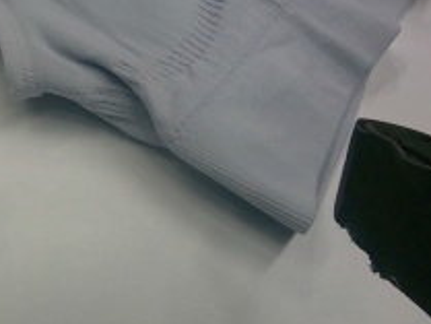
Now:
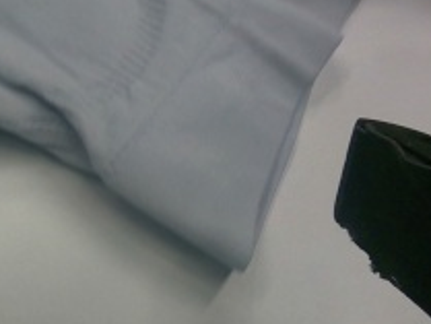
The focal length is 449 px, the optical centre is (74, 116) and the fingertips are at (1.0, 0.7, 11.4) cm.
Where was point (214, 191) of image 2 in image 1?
[275, 161]
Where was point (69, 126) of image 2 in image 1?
[134, 97]
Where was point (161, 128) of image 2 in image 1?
[223, 103]
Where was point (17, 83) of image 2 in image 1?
[85, 58]
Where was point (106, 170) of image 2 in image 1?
[171, 135]
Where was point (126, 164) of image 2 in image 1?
[191, 131]
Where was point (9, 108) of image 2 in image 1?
[77, 80]
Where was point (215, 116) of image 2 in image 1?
[274, 96]
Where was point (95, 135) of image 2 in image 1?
[161, 104]
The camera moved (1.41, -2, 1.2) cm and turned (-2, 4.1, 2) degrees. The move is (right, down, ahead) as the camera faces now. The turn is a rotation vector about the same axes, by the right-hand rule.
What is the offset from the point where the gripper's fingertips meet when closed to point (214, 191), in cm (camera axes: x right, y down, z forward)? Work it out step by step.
Same point in image 1: (275, 161)
Lens distortion: small
Without the rotation = (275, 161) rotated by (2, -4.1, -2) degrees = (238, 138)
Disparity in y = 138 − 191 = -53 px
Pixels from centre = 138 − 116 = 22 px
Depth = (focal length × move down − pixels from centre × move ahead) ÷ disparity = (449 × (-2) − 22 × 1.2) ÷ (-53) = (-898 − 26.4) ÷ (-53) = -924.4 ÷ (-53) = 17.4 cm
Right of the camera = (x − centre x) × depth ÷ focal length = (214 − 74) × 17.4 ÷ 449 = 5.4 cm
Down from the camera = (y − centre y) × depth ÷ focal length = (191 − 116) × 17.4 ÷ 449 = 2.9 cm
Offset = (right, down, depth) − fingertips = (5.4, 2.9, 17.4) − (1.0, 0.7, 11.4) = (4.4, 2.2, 6.0) cm
If I closed now, would that point be between the fingertips? no
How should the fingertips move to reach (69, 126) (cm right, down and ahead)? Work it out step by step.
Same point in image 1: (134, 97)
Lens distortion: small
Without the rotation = (134, 97) rotated by (2, -4.1, -2) degrees = (101, 80)
Disparity in y = 80 − 126 = -46 px
Pixels from centre = 80 − 116 = -36 px
Depth = (focal length × move down − pixels from centre × move ahead) ÷ disparity = (449 × (-2) − (-36) × 1.2) ÷ (-46) = (-898 − (-43.2)) ÷ (-46) = -854.8 ÷ (-46) = 18.6 cm
Right of the camera = (x − centre x) × depth ÷ focal length = (69 − 74) × 18.6 ÷ 449 = -0.2 cm
Down from the camera = (y − centre y) × depth ÷ focal length = (126 − 116) × 18.6 ÷ 449 = 0.4 cm
Offset = (right, down, depth) − fingertips = (-0.2, 0.4, 18.6) − (1.0, 0.7, 11.4) = (-1.2, -0.3, 7.2) cm
If I closed now, would that point be between the fingertips? no
